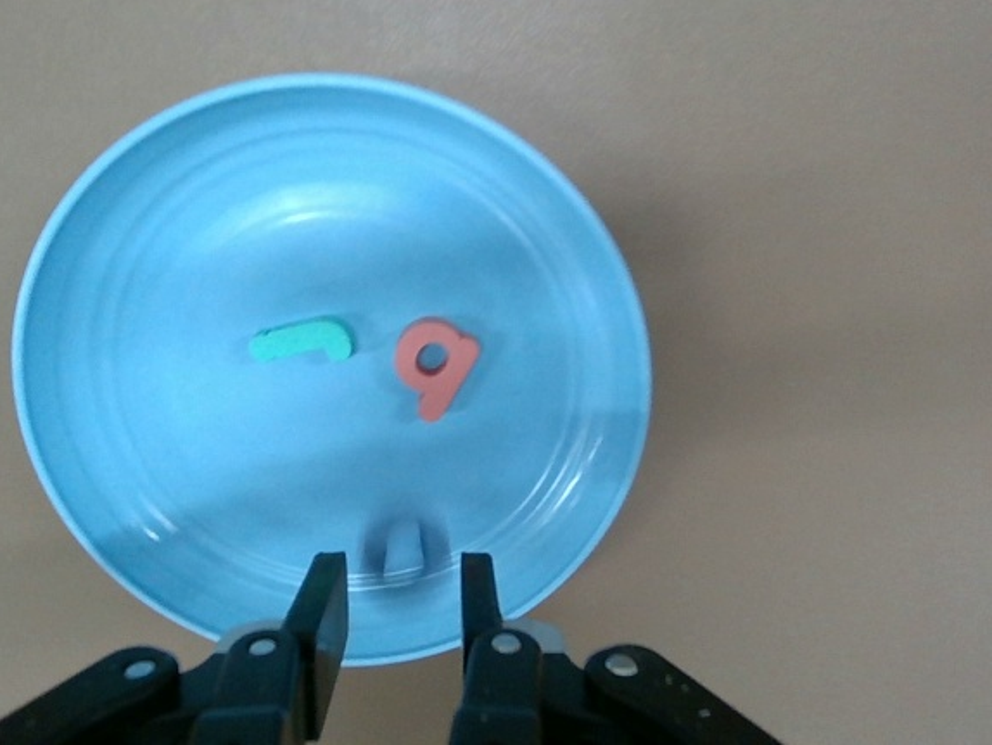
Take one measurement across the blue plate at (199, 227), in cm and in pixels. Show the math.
Physical size ≈ 19.5 cm
Edge pixels: (17, 302), (645, 429)
Apparent size = √((645 - 17)² + (429 - 302)²) = 641 px
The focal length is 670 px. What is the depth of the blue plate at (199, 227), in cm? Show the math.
Depth = focal length · physical size / apparent size = 670 · 19.5 / 641 = 20.4 cm
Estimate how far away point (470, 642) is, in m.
0.121
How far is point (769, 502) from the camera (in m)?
0.250
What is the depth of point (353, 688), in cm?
27.0
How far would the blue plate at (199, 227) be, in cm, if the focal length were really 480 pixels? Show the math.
Depth = focal length · physical size / apparent size = 480 · 19.5 / 641 = 14.6 cm
